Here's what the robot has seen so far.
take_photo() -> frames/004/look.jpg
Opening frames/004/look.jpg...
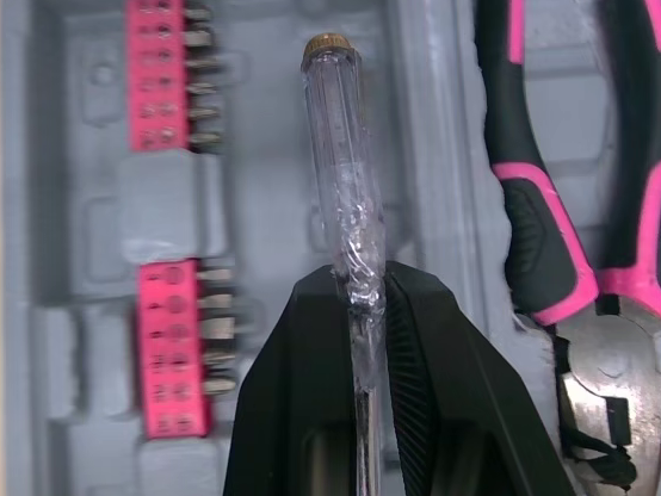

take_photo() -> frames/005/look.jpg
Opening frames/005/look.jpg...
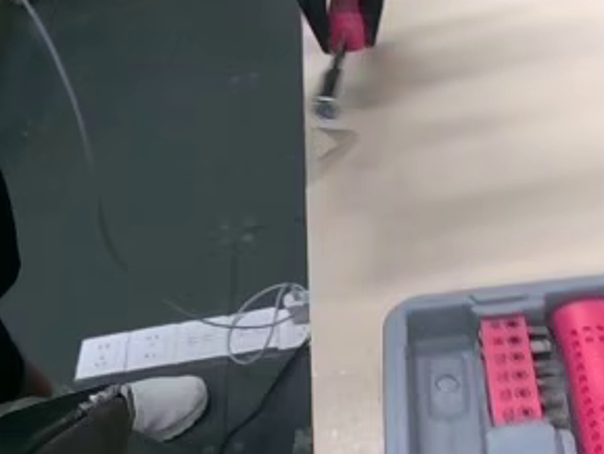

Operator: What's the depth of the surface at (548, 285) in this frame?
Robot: Approximately 29.4 centimetres.
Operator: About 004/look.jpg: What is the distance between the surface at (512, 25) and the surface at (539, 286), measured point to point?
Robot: About 7.4 centimetres, straight-line.
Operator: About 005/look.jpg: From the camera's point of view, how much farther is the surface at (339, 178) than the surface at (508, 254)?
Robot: The surface at (339, 178) sits 6.3 centimetres further back.
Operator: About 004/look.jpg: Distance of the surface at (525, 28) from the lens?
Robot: The depth is 14.3 centimetres.
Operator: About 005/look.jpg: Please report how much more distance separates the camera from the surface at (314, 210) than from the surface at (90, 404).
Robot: About 30.7 centimetres.
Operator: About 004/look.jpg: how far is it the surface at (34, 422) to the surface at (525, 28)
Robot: Around 18.1 centimetres.
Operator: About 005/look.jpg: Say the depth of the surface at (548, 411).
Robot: 26.6 centimetres.
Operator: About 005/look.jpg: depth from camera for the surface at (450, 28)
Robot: About 47.8 centimetres.
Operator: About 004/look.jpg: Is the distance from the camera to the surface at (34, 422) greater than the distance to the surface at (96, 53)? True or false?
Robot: false
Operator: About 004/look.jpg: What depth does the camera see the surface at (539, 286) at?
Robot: 12.7 centimetres from the camera.
